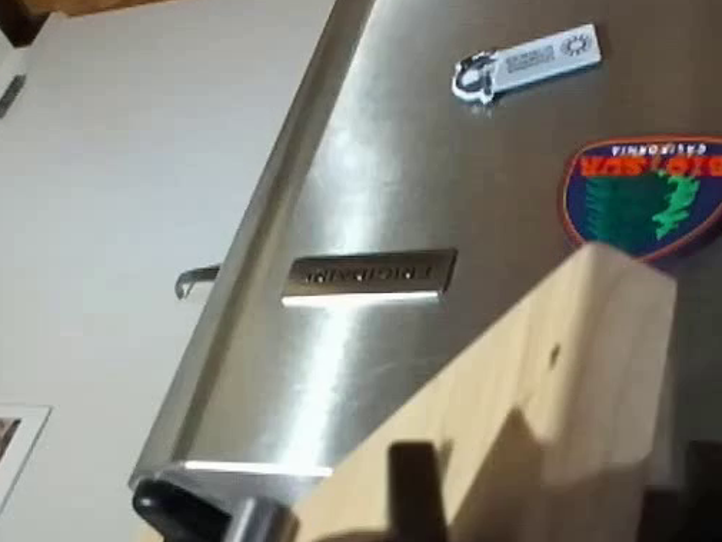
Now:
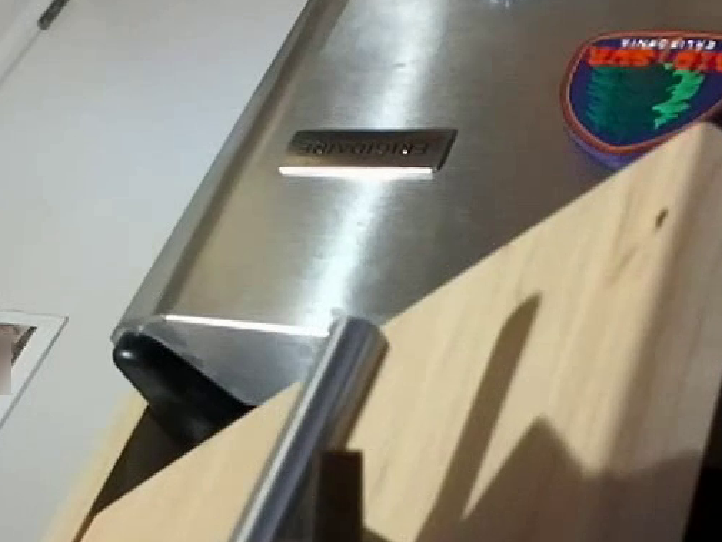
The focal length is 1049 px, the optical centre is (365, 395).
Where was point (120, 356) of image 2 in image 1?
[140, 503]
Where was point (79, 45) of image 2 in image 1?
[38, 132]
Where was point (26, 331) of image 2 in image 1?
[11, 424]
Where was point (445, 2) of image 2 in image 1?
[427, 115]
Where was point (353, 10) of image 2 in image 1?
[336, 128]
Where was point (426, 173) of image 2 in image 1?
[432, 297]
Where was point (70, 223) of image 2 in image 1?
[46, 311]
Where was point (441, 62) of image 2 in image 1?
[431, 178]
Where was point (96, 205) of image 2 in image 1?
[70, 290]
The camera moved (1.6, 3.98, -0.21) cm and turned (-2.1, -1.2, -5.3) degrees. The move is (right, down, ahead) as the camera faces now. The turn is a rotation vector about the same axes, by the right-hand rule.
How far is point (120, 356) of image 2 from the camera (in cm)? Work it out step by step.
Same point in image 1: (140, 503)
Lens distortion: small
With the camera's turn undone = (140, 503) rotated by (2.1, 1.2, 5.3) degrees = (156, 444)
Disparity in y = 444 - 356 = 88 px
Pixels from centre = 444 - 395 = 49 px
Depth = (focal length * move down - pixels from centre * move ahead) / disparity = (1049 * 3.98 - 49 * (-0.21)) / 88 = (4175.02 - (-10.29)) / 88 = 4185.31 / 88 = 47.6 cm
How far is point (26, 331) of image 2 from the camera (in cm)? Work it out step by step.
Same point in image 1: (11, 424)
Lens distortion: small
With the camera's turn undone = (11, 424) rotated by (2.1, 1.2, 5.3) degrees = (36, 354)
Disparity in y = 354 - 331 = 23 px
Pixels from centre = 354 - 395 = -41 px
Depth = (focal length * move down - pixels from centre * move ahead) / disparity = (1049 * 3.98 - (-41) * (-0.21)) / 23 = (4175.02 - 8.61) / 23 = 4166.41 / 23 = 181.1 cm
